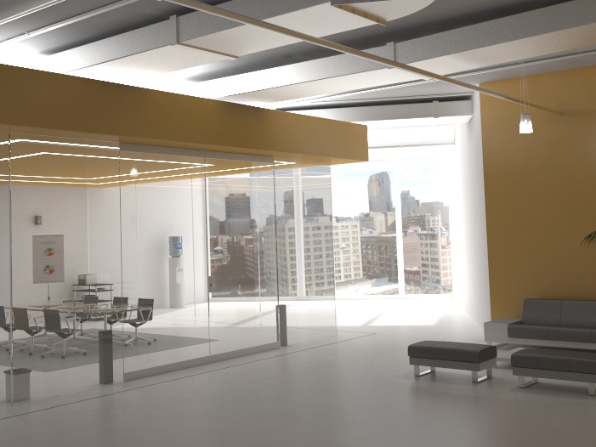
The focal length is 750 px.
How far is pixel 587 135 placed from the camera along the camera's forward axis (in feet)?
40.8

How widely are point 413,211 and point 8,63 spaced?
13707 mm

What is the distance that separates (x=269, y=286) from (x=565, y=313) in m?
4.74

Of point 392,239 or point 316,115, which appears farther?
point 392,239

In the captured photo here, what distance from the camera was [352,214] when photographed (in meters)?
21.8

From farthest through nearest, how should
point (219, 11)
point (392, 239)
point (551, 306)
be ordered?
1. point (392, 239)
2. point (551, 306)
3. point (219, 11)

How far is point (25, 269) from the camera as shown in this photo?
357 inches

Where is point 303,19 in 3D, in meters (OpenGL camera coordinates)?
(0.05, 2.07, -7.58)

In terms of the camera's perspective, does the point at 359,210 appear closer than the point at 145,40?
No

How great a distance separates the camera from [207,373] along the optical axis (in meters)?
10.8

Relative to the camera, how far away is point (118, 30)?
902 cm

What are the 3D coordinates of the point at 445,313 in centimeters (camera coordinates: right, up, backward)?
(340, -206, -1780)

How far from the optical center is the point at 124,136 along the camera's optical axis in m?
9.75

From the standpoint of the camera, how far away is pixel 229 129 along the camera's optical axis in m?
11.4

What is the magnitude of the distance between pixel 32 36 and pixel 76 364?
4185 millimetres

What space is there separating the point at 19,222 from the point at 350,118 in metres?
7.69

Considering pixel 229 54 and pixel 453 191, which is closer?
pixel 229 54

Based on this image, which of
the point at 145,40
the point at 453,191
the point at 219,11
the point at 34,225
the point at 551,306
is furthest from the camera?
the point at 453,191

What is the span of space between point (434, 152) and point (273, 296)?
33.4 ft

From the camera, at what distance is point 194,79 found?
12.1 metres

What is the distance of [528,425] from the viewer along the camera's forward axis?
25.1ft

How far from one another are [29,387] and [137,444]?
2604 mm

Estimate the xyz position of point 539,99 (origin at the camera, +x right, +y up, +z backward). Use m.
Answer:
(4.05, 2.10, -12.89)
